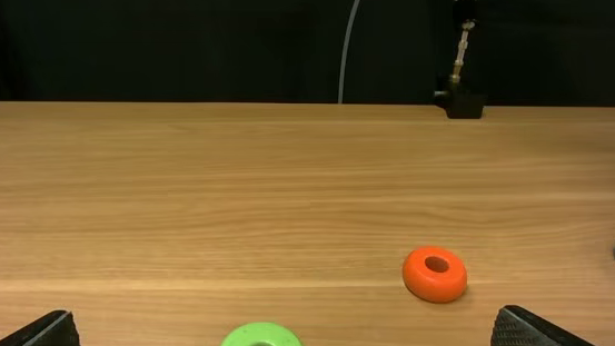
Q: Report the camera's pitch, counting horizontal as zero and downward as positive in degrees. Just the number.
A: 30
